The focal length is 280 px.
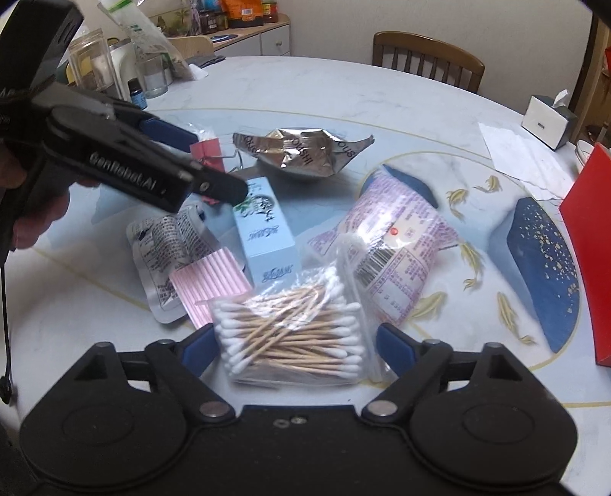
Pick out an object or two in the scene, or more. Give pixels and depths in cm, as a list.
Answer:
- swab bag [294,335]: 13.8 cm

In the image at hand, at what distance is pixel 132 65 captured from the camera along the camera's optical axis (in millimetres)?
371

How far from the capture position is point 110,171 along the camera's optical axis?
0.098 metres

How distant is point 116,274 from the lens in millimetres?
192

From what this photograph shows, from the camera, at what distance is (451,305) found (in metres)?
0.175

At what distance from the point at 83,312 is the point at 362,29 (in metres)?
1.257

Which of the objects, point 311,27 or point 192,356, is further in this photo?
point 311,27

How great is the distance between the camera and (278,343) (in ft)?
0.447

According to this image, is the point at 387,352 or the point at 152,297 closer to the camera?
the point at 387,352

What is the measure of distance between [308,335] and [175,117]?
37.5 cm

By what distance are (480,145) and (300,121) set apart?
0.797 feet

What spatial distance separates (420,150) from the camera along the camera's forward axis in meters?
0.284

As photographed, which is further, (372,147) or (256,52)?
(256,52)

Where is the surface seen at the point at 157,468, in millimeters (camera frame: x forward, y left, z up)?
(35, 25, -37)

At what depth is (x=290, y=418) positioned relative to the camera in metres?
0.054

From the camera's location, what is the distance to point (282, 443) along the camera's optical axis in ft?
0.154

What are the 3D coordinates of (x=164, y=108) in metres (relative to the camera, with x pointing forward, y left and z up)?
(0.379, 0.221, 0.249)

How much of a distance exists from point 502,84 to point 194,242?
132.5 cm
